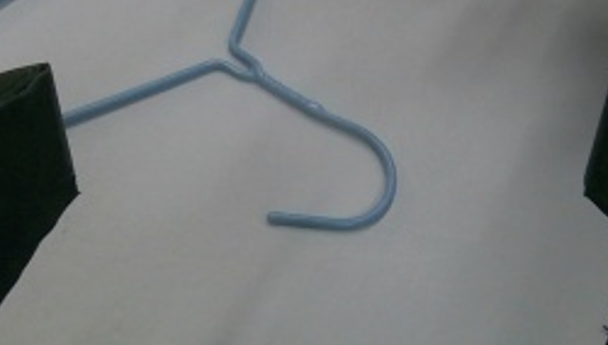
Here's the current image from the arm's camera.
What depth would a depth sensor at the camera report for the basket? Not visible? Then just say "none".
none
How far is the hook @ [373, 217] away from pixel [81, 183]? Not visible? Then just say "none".
About 11.5cm.
